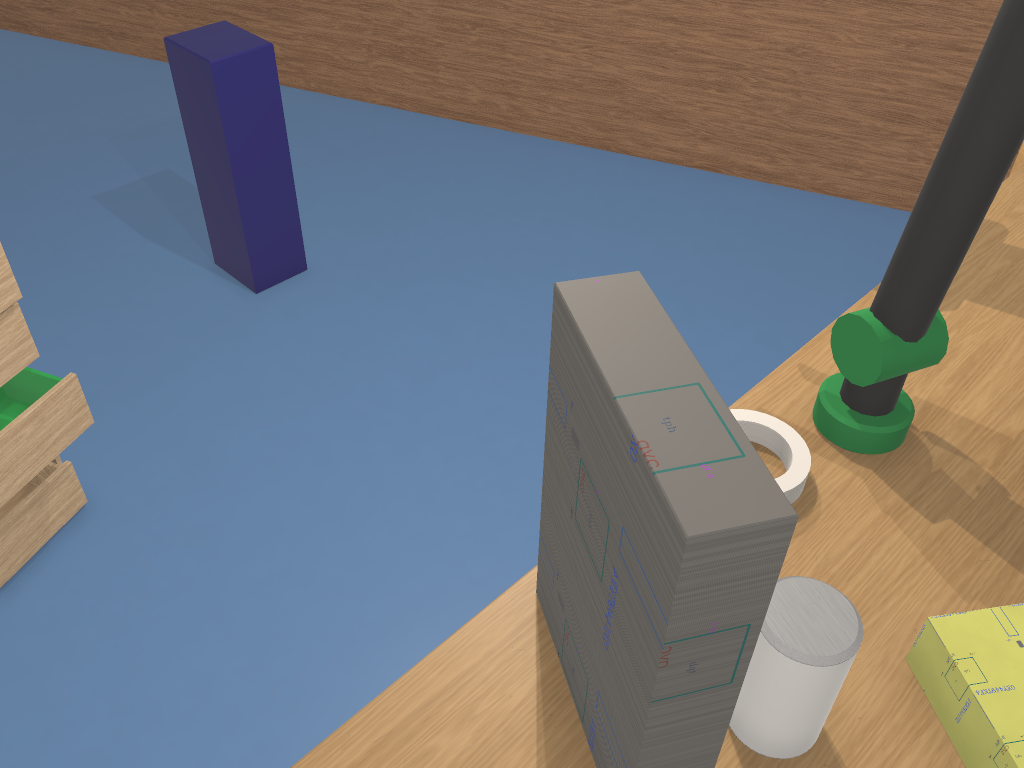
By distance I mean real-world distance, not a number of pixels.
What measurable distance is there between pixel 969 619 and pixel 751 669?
0.595 ft

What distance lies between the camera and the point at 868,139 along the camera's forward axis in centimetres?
285.4

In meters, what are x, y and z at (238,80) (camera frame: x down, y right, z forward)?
(-0.716, -0.645, 2.189)

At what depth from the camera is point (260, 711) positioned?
1615 millimetres

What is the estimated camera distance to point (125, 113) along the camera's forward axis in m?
3.37

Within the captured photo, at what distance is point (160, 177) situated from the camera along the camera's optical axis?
3021 millimetres

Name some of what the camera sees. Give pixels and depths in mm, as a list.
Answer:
- box (649, 530): 442 mm

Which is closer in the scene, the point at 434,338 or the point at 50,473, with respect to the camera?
the point at 50,473

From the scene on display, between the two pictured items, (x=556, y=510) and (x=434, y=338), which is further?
(x=434, y=338)

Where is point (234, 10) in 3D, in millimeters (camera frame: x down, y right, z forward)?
(-1389, -1032, 3450)

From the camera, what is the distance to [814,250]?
108.73 inches

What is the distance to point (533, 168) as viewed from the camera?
3113 millimetres

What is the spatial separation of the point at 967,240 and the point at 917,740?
0.37m

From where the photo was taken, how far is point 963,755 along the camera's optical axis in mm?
632

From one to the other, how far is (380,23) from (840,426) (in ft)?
9.31

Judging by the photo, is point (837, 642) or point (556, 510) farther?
point (556, 510)

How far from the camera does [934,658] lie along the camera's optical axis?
0.66 metres

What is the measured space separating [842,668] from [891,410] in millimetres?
352
